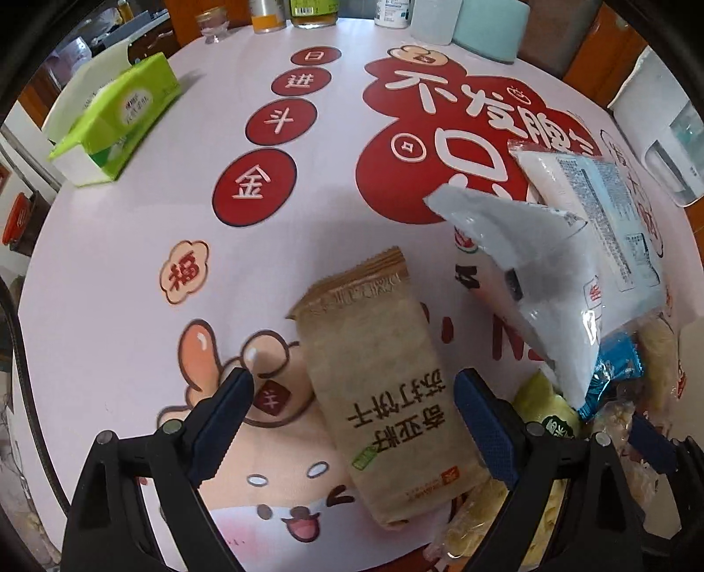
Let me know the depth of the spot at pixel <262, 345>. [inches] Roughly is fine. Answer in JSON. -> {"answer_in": 5}
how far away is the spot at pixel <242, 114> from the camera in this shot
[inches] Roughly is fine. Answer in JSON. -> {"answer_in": 7}
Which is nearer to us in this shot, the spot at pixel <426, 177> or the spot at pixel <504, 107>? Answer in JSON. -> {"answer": "spot at pixel <426, 177>"}
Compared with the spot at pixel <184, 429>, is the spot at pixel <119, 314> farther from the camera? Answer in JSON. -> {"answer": true}
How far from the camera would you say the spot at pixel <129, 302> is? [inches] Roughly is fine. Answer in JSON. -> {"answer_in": 5}
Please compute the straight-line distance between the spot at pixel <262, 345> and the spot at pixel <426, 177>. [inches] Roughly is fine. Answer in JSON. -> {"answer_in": 5}
